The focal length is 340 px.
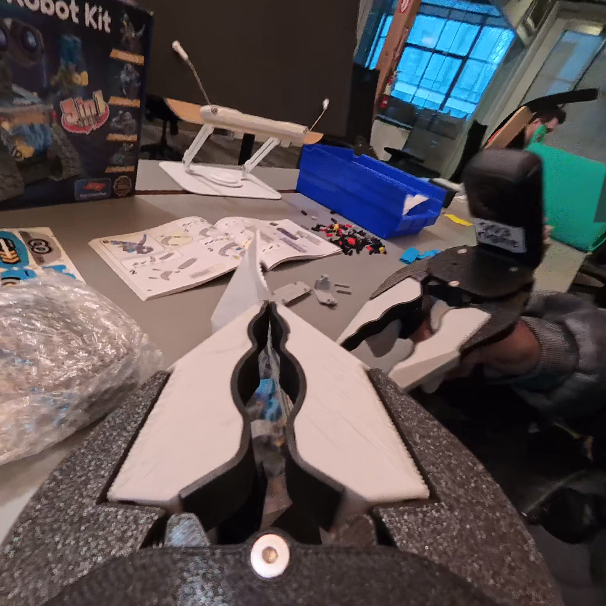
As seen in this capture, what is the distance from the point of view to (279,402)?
0.16 m

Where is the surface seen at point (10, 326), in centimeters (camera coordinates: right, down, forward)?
(-17.8, 1.5, 18.9)

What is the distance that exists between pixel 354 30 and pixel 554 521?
0.83 metres

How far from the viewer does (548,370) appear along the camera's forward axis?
0.29 meters

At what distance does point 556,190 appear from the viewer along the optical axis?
1390 mm

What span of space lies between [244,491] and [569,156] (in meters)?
1.70

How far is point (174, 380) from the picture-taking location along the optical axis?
87 millimetres

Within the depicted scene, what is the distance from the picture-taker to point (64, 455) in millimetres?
183

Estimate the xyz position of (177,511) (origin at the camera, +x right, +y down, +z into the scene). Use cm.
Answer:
(-2.3, 3.9, 5.7)

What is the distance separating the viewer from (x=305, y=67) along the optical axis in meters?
0.67

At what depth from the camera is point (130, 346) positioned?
21.7 cm

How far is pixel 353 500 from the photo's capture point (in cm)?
6.2

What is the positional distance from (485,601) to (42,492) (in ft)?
0.25

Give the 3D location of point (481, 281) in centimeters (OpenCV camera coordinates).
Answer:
(13.4, -1.3, 27.5)

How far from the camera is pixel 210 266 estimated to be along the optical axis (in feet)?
1.32

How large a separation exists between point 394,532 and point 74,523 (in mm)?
56

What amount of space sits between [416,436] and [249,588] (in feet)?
0.15
